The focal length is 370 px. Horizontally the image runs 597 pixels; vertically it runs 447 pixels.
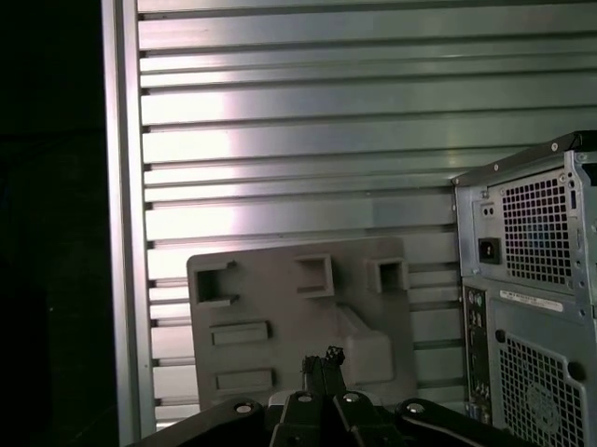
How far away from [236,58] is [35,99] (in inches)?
45.99

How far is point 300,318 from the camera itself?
1.206 feet

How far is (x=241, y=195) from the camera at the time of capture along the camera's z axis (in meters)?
0.38

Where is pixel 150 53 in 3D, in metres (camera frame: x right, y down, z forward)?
(-0.155, -0.182, 0.382)

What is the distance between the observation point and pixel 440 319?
37.8 cm

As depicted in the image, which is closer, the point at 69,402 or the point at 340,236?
the point at 340,236

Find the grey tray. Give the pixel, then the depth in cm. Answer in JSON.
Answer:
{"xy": [281, 308], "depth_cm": 36.7}

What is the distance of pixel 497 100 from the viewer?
1.271 ft

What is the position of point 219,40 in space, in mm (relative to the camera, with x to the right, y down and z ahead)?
(-82, -196, 383)

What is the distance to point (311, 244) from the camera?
0.38m

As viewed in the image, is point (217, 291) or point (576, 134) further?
point (217, 291)

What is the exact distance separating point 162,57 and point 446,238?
0.35 meters

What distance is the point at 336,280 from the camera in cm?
37.2

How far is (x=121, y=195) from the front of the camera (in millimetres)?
375

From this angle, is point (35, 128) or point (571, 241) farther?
point (35, 128)

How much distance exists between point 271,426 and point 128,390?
32.3 centimetres

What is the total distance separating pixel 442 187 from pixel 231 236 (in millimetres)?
224

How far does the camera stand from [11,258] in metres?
1.19
